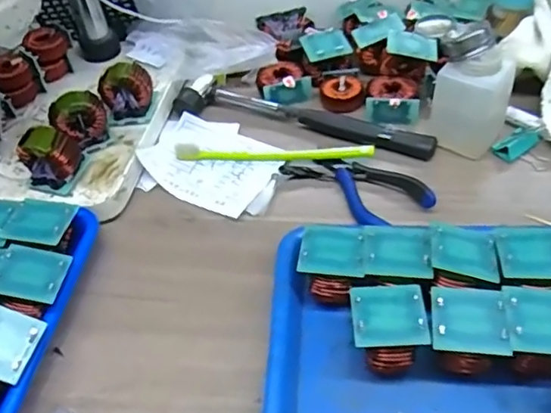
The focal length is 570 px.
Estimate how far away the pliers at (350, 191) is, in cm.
49.7
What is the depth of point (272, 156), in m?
0.527
